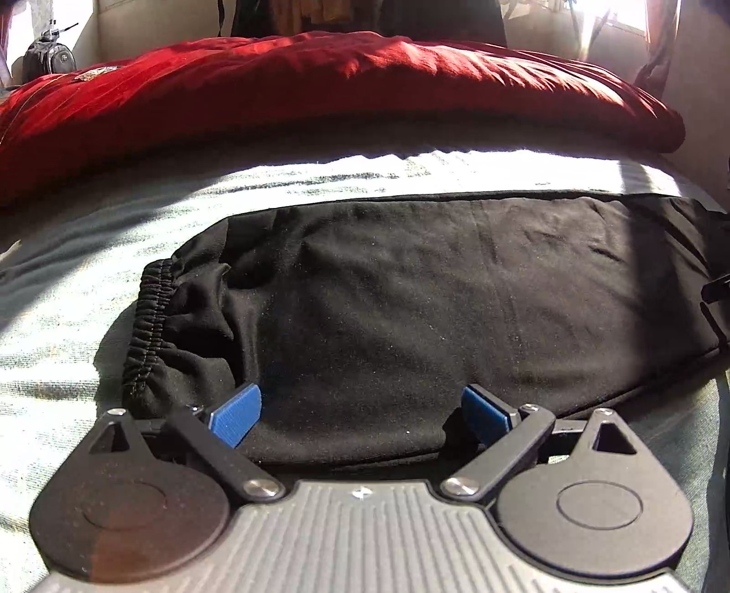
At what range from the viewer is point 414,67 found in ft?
1.193

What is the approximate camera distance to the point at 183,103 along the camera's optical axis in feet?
1.048

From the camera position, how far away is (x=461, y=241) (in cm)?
23.1

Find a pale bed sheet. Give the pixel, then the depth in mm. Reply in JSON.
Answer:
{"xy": [68, 283], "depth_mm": 195}

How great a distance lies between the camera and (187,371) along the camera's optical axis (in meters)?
0.141

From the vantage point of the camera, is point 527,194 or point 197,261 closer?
point 197,261

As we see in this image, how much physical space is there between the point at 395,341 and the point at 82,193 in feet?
1.358

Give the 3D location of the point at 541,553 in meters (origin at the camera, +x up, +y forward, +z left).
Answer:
(-0.037, 0.036, -0.027)

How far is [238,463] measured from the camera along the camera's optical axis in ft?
0.219

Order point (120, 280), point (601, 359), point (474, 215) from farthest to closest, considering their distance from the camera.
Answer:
point (474, 215) > point (120, 280) > point (601, 359)

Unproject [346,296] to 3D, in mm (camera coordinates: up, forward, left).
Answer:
(7, 192, 8)

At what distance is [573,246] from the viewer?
0.779ft

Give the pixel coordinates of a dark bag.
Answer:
(47, 54)

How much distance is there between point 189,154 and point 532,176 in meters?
0.396

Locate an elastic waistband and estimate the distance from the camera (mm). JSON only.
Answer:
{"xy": [148, 319], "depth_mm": 152}

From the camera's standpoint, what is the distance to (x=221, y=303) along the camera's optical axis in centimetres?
17.3

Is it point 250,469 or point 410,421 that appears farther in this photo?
point 410,421

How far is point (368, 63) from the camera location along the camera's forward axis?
0.357 m

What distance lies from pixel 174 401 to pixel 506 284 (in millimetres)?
197

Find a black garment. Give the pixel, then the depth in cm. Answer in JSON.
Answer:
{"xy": [410, 292], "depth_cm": 19.6}

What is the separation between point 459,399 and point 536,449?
76 mm
